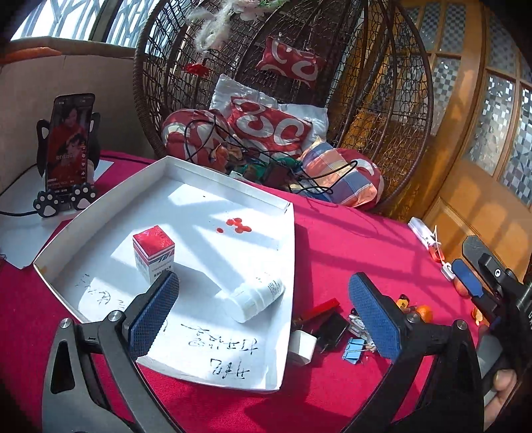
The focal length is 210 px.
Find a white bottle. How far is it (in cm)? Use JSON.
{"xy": [256, 296], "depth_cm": 18.8}
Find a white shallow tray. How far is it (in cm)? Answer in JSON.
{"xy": [286, 253], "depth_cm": 26.9}
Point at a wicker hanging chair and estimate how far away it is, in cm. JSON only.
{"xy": [283, 83], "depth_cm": 89.2}
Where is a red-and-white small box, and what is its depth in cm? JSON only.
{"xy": [154, 255], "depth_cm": 16.3}
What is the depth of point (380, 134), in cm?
73.3
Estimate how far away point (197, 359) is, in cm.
14.5
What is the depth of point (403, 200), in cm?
71.0
